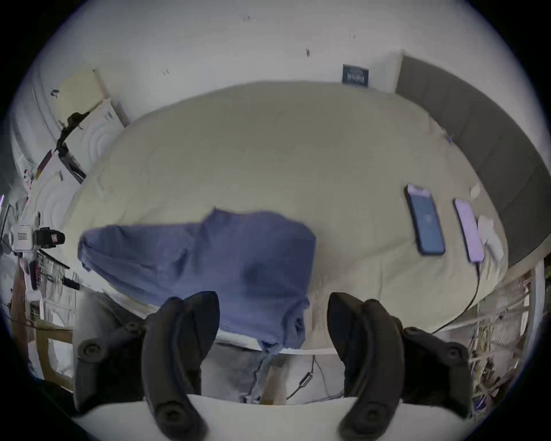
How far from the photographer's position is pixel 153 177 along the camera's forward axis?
35.6cm

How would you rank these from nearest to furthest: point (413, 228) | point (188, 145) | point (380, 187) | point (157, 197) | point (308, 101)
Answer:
1. point (413, 228)
2. point (380, 187)
3. point (157, 197)
4. point (188, 145)
5. point (308, 101)

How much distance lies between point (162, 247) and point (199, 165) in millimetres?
209

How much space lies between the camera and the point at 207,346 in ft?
0.23

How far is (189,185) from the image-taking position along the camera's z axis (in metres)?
0.32

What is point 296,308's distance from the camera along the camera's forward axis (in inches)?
7.24

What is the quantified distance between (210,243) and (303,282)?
0.15 meters

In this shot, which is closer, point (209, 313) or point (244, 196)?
point (209, 313)

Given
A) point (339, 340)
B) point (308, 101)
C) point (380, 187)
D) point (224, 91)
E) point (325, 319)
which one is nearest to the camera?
point (339, 340)

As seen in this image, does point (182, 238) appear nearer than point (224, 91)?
Yes

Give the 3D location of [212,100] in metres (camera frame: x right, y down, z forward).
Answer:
(-0.321, -0.608, 0.638)

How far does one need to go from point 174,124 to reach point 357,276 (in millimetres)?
804

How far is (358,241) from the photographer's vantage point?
0.23 metres

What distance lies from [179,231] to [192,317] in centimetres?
23.6

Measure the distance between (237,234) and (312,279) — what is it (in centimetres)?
12.9

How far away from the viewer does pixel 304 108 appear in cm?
46.1

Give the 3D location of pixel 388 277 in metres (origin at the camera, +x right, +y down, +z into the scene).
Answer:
(0.171, 0.085, 0.200)

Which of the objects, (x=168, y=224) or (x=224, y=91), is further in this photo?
(x=224, y=91)

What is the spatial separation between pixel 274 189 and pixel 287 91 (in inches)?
24.28

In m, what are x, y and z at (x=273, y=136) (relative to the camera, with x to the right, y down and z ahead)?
(-0.006, -0.212, 0.377)

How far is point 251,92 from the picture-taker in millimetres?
637

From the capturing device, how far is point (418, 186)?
0.27m

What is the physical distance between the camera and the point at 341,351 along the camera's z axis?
68 millimetres
